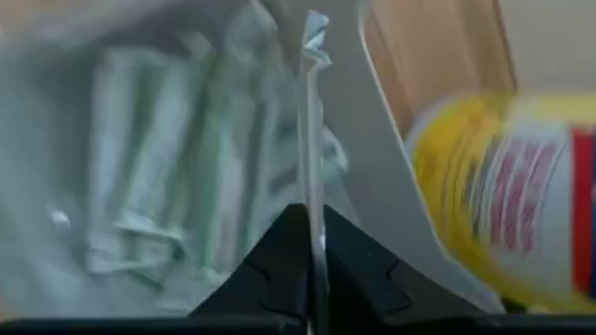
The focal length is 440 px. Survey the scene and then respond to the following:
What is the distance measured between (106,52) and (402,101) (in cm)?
16.8

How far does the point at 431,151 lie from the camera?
247mm

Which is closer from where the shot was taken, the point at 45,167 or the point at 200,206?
the point at 45,167

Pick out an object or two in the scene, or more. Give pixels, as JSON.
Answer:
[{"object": "thin pale packet", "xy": [311, 120]}]

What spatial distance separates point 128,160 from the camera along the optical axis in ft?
0.603

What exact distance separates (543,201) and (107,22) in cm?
19.6

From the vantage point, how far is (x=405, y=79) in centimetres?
26.4

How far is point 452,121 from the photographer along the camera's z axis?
246 mm

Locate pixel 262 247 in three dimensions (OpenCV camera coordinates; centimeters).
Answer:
(-0.6, 1.4, 8.0)

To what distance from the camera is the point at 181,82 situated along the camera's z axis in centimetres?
19.0

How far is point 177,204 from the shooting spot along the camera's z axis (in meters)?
0.195

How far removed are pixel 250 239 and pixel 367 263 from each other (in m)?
0.144

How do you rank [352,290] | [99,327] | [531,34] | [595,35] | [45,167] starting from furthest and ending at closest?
[531,34]
[595,35]
[45,167]
[352,290]
[99,327]

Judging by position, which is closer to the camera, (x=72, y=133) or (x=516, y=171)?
(x=72, y=133)

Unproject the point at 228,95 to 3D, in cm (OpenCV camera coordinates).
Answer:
(-3.2, -3.3, 20.1)

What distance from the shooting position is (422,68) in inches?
10.61

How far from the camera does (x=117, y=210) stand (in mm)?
183

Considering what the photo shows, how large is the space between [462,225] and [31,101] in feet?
0.647
